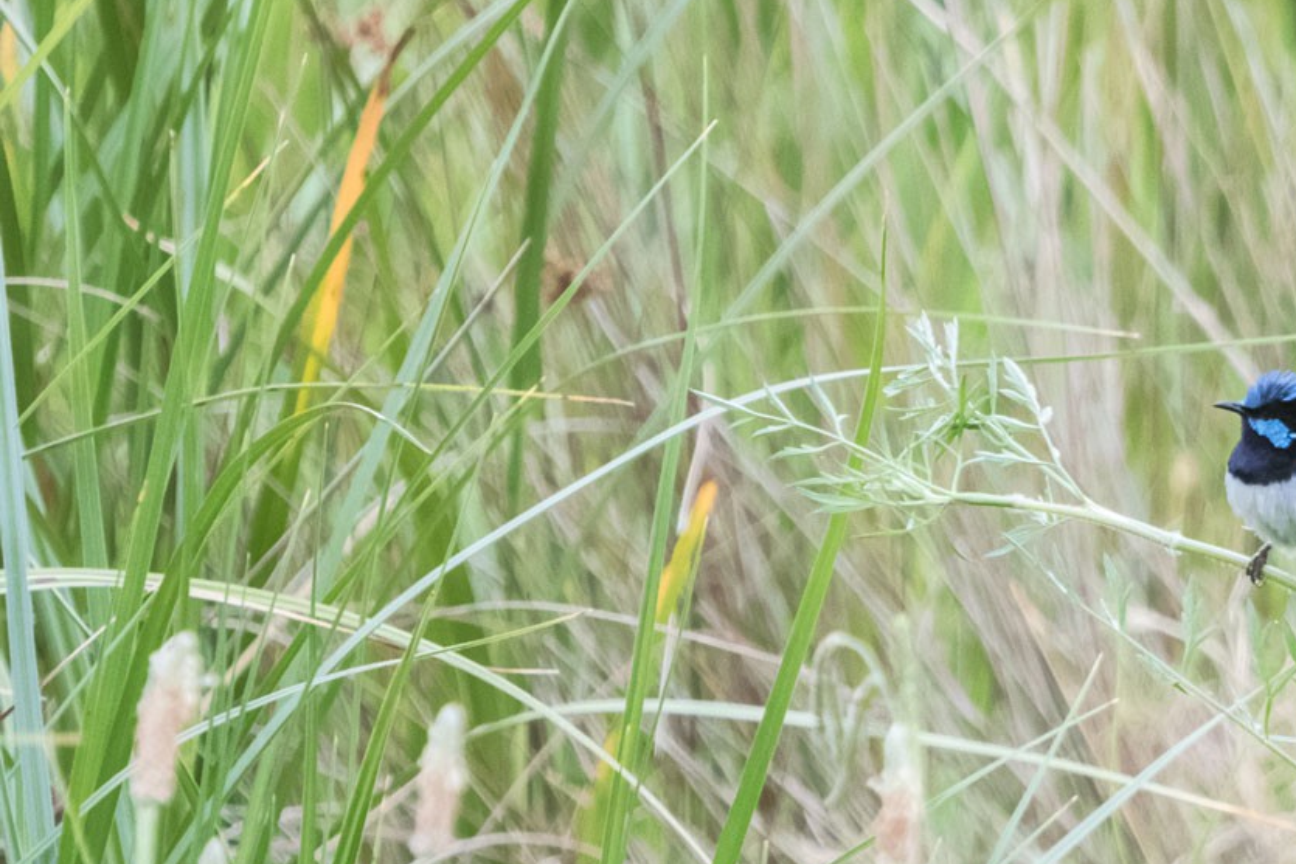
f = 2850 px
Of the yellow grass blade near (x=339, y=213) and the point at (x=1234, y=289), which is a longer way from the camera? the point at (x=1234, y=289)
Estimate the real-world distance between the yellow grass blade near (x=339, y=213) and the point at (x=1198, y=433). approx. 40 cm
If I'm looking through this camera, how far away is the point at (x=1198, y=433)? approx. 123 cm
